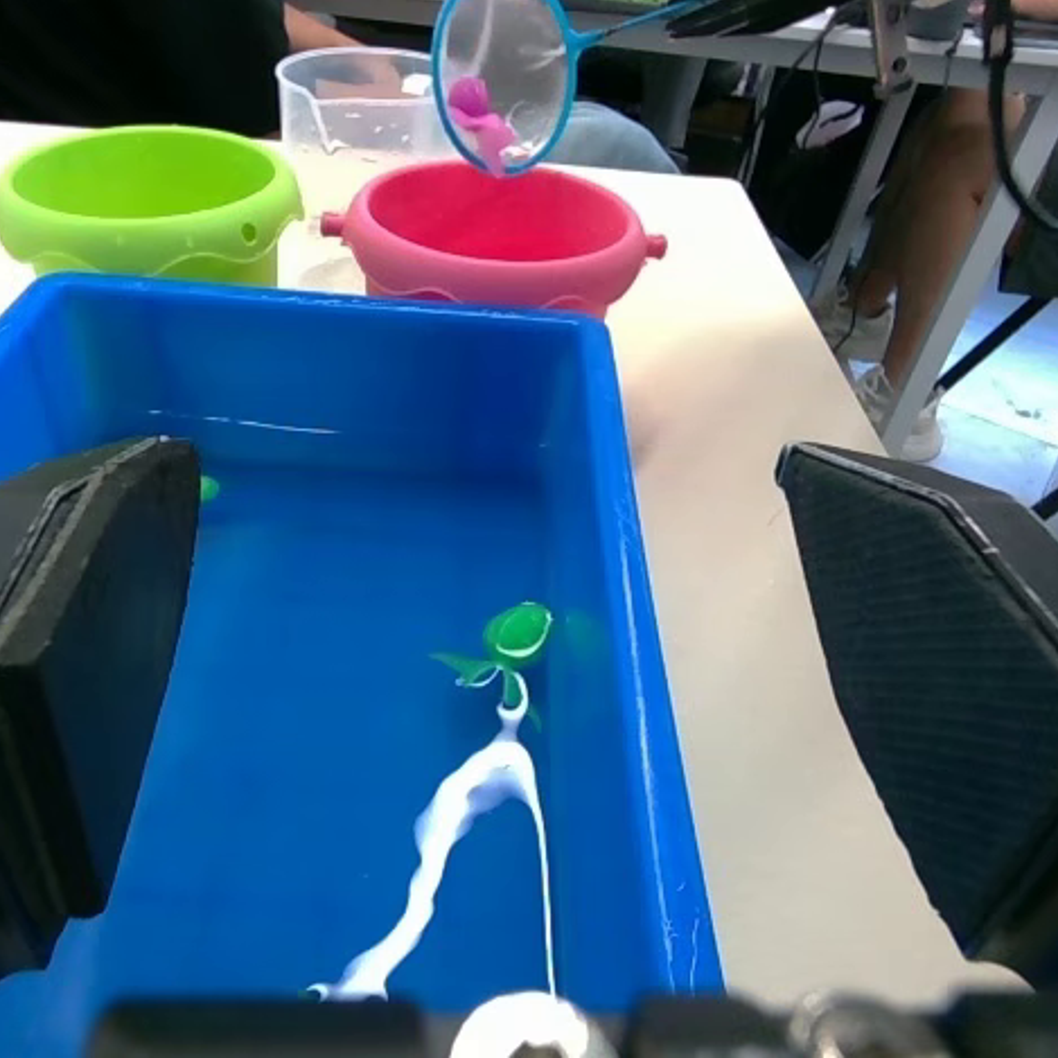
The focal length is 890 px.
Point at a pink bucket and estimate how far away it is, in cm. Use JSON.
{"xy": [454, 233], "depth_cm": 39.1}
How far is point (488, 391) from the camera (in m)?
0.313
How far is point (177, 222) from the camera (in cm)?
31.7
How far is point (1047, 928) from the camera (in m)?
0.062
